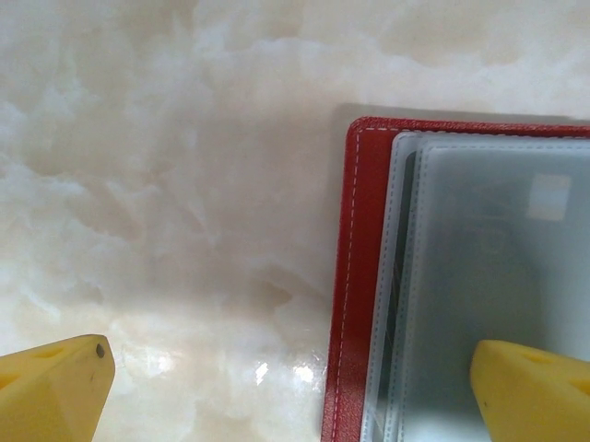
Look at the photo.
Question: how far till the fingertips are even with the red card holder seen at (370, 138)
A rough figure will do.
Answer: 3 centimeters

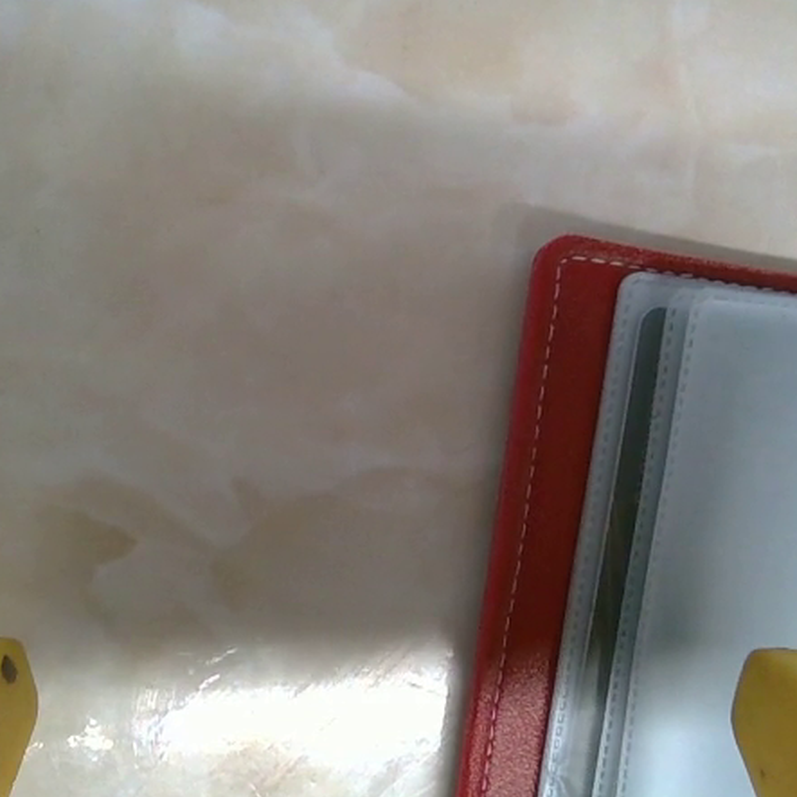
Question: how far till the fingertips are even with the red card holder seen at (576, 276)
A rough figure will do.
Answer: 4 centimeters

